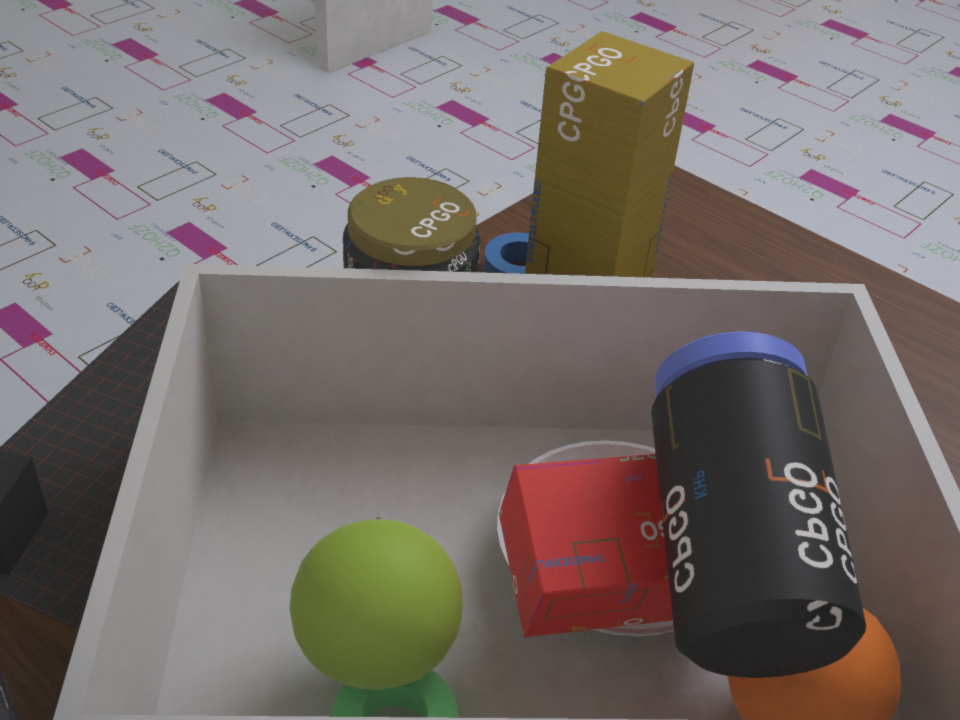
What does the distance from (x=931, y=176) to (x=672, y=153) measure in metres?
1.684

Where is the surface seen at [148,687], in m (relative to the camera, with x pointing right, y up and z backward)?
(-0.161, -0.159, -0.548)

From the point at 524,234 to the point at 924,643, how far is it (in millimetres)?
432

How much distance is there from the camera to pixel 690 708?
0.584m

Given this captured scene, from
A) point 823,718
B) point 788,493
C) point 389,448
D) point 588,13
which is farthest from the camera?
point 588,13

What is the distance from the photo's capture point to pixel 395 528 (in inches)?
21.16

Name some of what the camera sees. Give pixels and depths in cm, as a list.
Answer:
- box [606, 158]: 70.4 cm

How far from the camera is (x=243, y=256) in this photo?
190.5 cm

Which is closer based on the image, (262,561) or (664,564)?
(664,564)

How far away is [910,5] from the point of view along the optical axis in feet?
9.389

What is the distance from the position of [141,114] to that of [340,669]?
1928 mm

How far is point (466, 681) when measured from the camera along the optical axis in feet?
1.930

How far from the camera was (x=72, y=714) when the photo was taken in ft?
1.422

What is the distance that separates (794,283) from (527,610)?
0.870ft

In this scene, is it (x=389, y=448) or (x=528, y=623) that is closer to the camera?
(x=528, y=623)

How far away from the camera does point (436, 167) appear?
84.74 inches

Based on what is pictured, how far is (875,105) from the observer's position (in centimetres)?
244.3

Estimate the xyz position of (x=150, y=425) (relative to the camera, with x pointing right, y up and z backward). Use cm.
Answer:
(-16.1, -3.2, -55.2)
